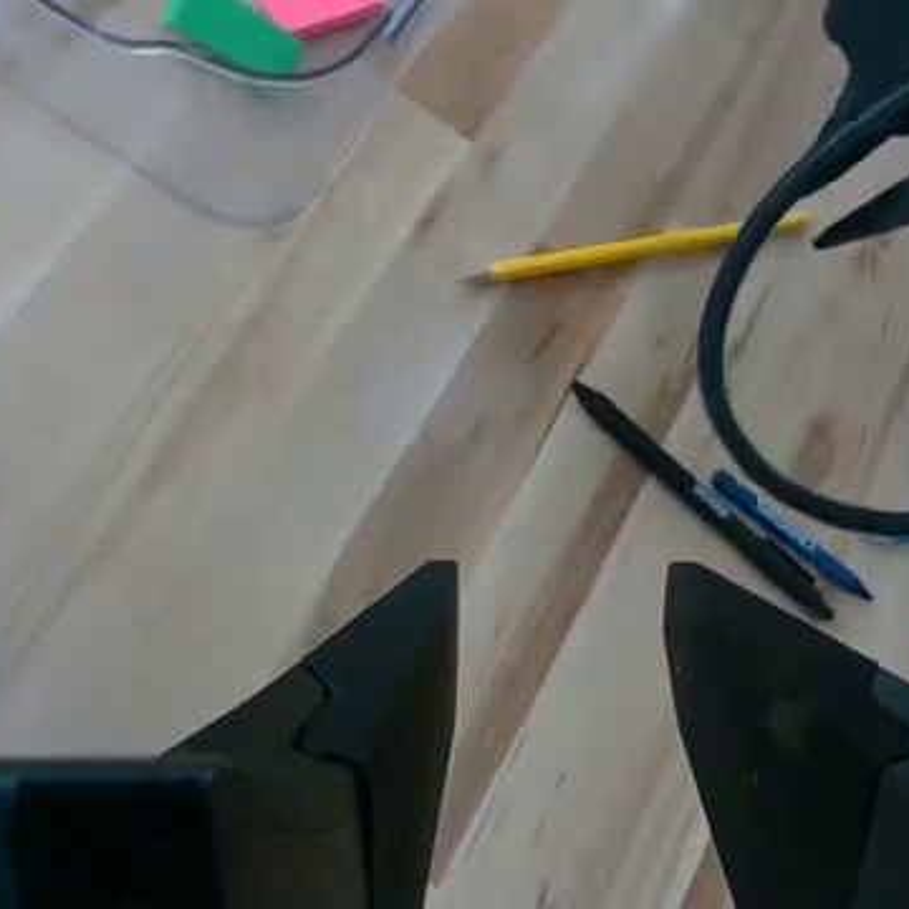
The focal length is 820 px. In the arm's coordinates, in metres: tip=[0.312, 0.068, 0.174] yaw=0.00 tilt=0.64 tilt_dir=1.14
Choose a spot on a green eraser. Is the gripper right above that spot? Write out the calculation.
Green eraser: at (238, 46)
Going straight down, the gripper lands at: (370, 633)
Error right in the picture ≈ -0.059 m
Error up in the picture ≈ 0.212 m
Picture right, in the arm's axes = (cos(yaw), sin(yaw)) = (cos(0.00), sin(0.00)) = (1.000, 0.000)
Picture up, in the arm's axes = (-sin(yaw), cos(yaw)) = (0.000, 1.000)
Move = error right × picture right + error up × picture up = -0.059 × (1.000, 0.000) + 0.212 × (0.000, 1.000) = (-0.059, 0.212) m
Target = tip + move = (0.312, 0.068) + (-0.059, 0.212) = (0.253, 0.280) m
Distance to move = √((-0.059)² + 0.212²) = 0.220 m
Lined up (within 0.02 m)? 0.220 ≥ 0.02, so no
